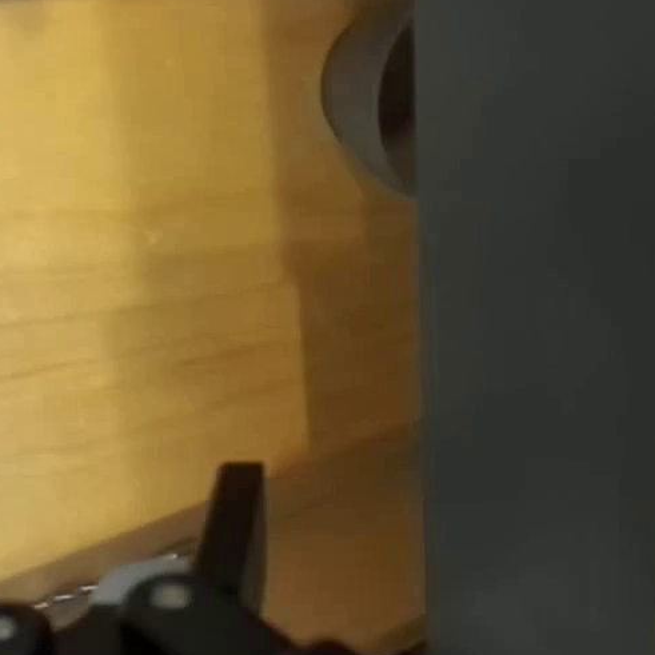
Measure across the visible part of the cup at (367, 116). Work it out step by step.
Actual size ≈ 5.7 cm
Opposite edges: (366, 11), (369, 175)
Size in the image = √((369 − 366)² + (175 − 11)²) = 164 px
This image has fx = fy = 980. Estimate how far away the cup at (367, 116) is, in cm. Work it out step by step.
Distance from the camera = focal length × actual size / size in the image = 980 × 5.7 / 164 = 34.1 cm
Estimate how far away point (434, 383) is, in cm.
26.6
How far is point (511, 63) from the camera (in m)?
0.20
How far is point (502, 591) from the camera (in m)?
0.27
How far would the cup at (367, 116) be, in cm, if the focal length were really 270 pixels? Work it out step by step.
Distance from the camera = focal length × actual size / size in the image = 270 × 5.7 / 164 = 9.4 cm
